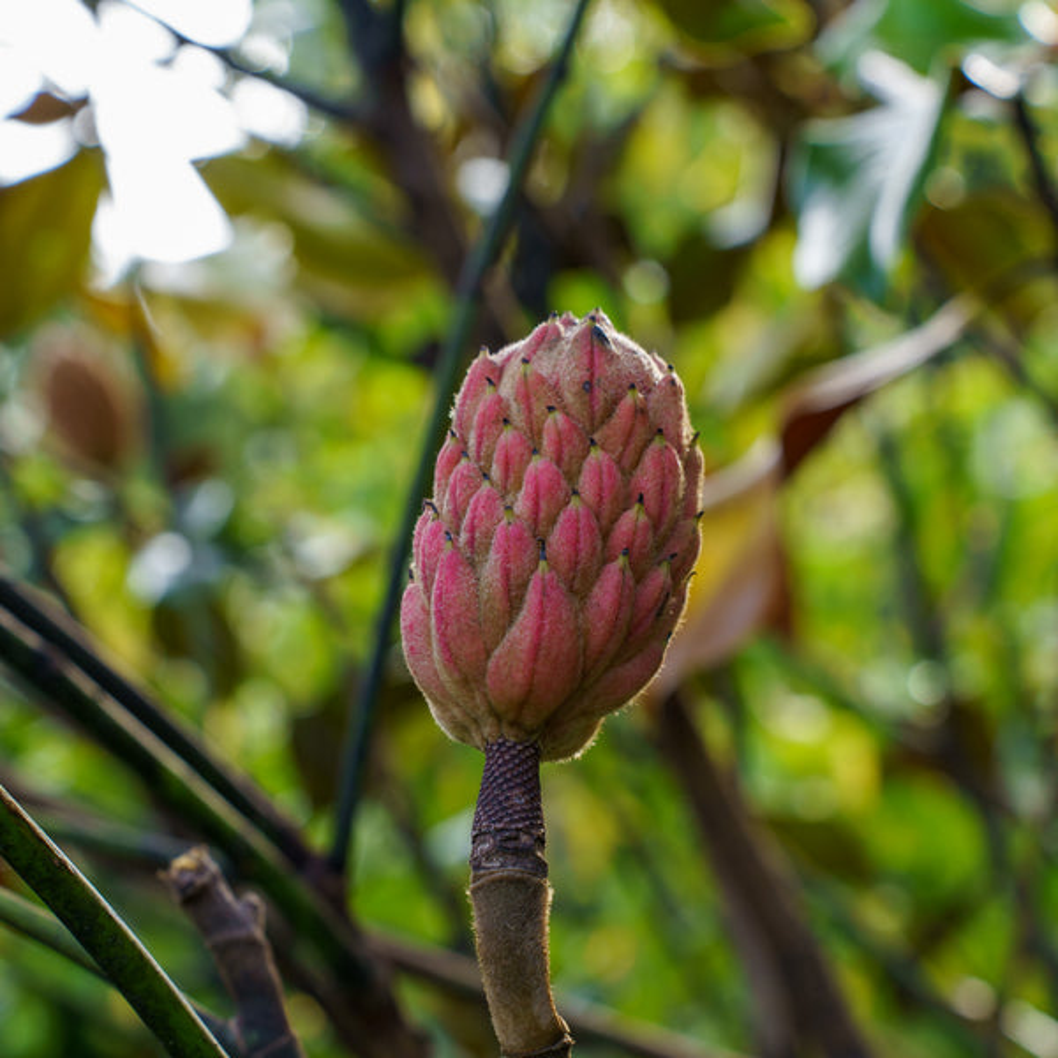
how wide would u say the woody stem at <514, 905> is
(A) 5.1cm
(B) 10.1cm
(C) 2.6cm
(D) 1.3cm
Answer: (D) 1.3cm
What's the depth of the green leaf at <864, 178> in this frame?
(A) 55.3cm
(B) 21.6cm
(C) 34.5cm
Answer: (A) 55.3cm
Tell me the distance between the camera and the woody stem at <514, 905>.
(A) 21.9cm
(B) 33.5cm
Answer: (B) 33.5cm
